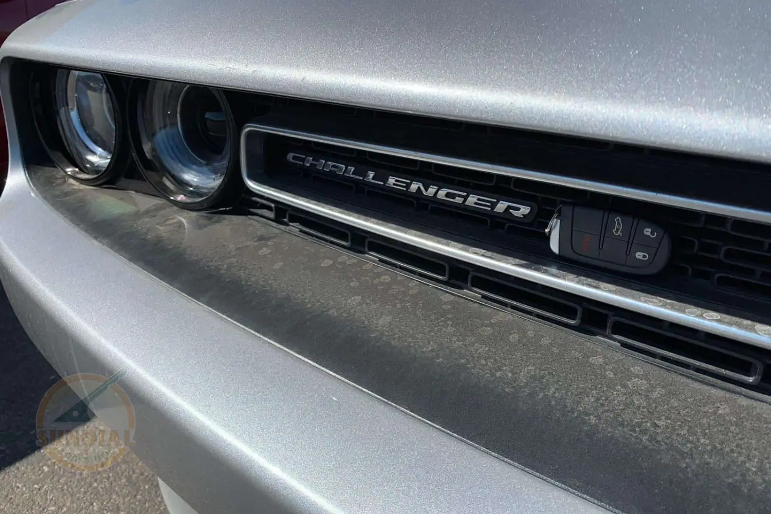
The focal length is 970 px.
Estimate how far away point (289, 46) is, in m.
0.758
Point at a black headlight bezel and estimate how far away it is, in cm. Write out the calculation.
Position in the image: (161, 172)
Opposite edges: (126, 103), (232, 202)
Size in pixels = √((232 − 126)² + (202 − 103)²) = 145 px
Physical size ≈ 14.5 cm
Depth = focal length × physical size ÷ size in pixels = 970 × 14.5 ÷ 145 = 97.0 cm
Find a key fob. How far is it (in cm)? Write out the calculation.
Position in the image: (608, 240)
Opposite edges: (548, 226), (670, 253)
Size in pixels = √((670 − 548)² + (253 − 226)²) = 125 px
Physical size ≈ 9.2 cm
Depth = focal length × physical size ÷ size in pixels = 970 × 9.2 ÷ 125 = 71.4 cm
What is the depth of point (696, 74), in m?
0.623
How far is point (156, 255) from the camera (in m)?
0.887
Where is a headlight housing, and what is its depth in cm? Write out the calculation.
Position in the image: (185, 143)
Opposite edges: (155, 81), (216, 206)
Size in pixels = √((216 − 155)² + (206 − 81)²) = 139 px
Physical size ≈ 14.1 cm
Depth = focal length × physical size ÷ size in pixels = 970 × 14.1 ÷ 139 = 98.4 cm
